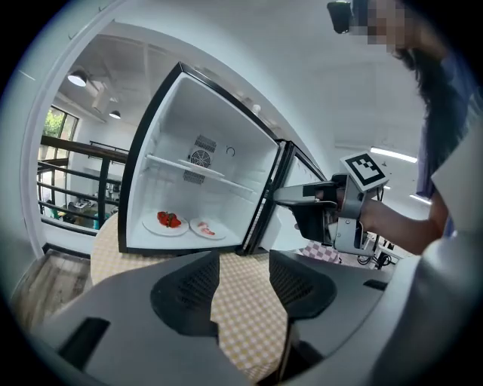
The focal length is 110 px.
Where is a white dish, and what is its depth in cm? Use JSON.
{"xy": [215, 227], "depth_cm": 46.2}
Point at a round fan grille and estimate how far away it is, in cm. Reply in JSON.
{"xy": [200, 157], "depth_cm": 43.3}
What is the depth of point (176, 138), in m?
0.369
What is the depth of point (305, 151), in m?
2.185
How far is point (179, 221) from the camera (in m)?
0.350
